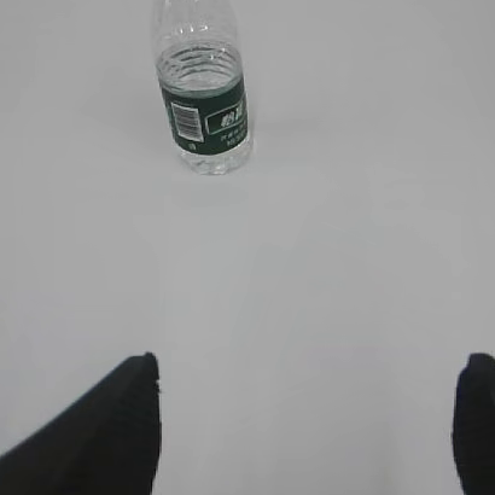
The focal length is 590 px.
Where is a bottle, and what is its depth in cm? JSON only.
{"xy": [204, 82], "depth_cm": 39.5}
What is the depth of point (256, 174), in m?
0.458
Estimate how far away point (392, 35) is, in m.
0.574
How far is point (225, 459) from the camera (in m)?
0.318
